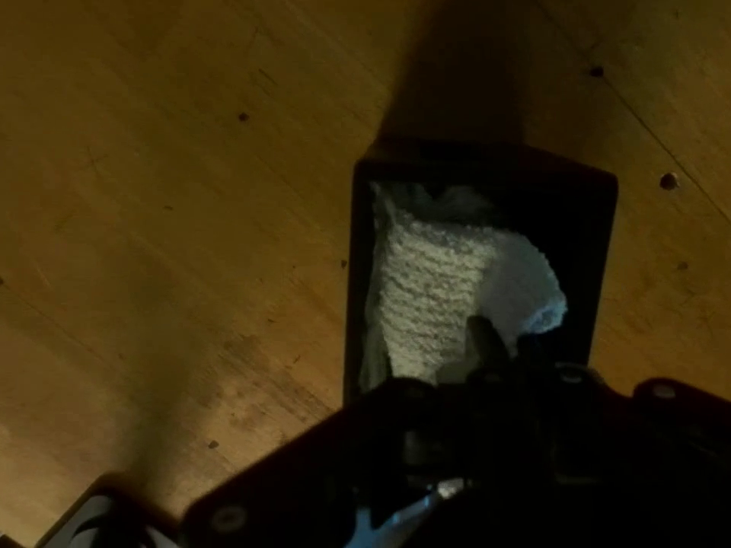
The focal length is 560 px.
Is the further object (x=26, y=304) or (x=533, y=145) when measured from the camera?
(x=26, y=304)

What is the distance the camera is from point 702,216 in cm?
28.8

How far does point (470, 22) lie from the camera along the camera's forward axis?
0.884ft

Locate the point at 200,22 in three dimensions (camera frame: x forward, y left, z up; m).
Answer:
(0.279, 0.080, 0.123)

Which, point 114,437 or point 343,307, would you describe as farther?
point 114,437

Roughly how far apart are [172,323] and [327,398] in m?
0.099

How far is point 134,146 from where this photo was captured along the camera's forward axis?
29.9cm

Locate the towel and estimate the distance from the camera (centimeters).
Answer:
(430, 290), 17.9 centimeters

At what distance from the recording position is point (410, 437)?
0.117 m

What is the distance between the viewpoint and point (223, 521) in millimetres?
85

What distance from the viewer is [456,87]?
0.279m

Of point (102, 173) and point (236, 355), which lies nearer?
point (102, 173)

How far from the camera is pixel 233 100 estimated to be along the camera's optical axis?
11.37 inches

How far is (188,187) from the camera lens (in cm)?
30.4

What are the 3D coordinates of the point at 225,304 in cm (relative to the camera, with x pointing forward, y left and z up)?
(32.2, 7.9, -1.7)

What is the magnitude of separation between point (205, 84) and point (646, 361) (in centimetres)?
28.6

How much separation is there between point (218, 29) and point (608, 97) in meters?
0.196

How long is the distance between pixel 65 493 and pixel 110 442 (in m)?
0.051
